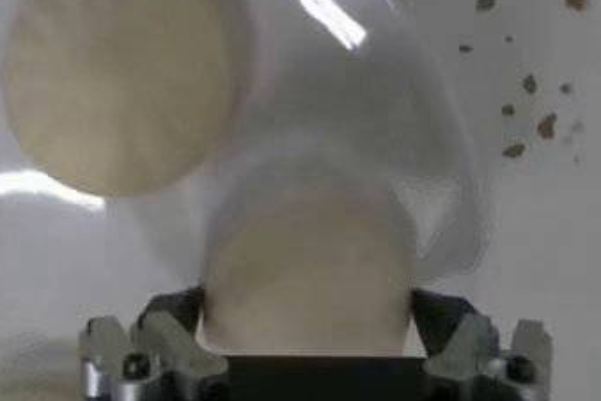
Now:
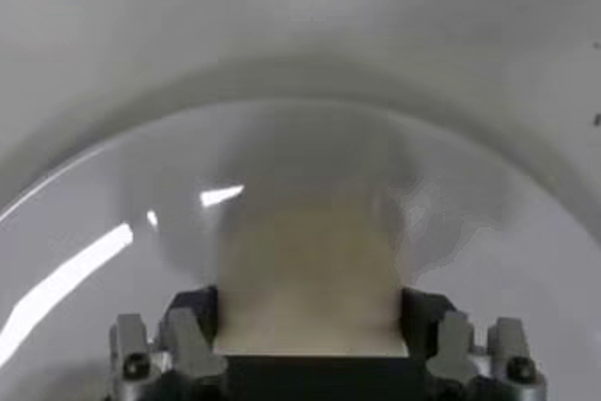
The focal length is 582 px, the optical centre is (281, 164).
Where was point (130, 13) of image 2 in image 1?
out of view
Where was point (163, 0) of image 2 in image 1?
out of view
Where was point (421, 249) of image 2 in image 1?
[260, 45]
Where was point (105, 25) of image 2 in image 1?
out of view
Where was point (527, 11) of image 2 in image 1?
out of view
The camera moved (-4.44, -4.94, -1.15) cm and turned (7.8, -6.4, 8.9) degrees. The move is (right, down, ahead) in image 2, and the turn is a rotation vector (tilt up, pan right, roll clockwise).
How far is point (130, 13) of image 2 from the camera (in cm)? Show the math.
In image 1: out of view, so can't triangulate
Depth ≈ 24.4 cm
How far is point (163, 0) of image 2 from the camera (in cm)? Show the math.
In image 1: out of view, so can't triangulate
Depth ≈ 24.5 cm
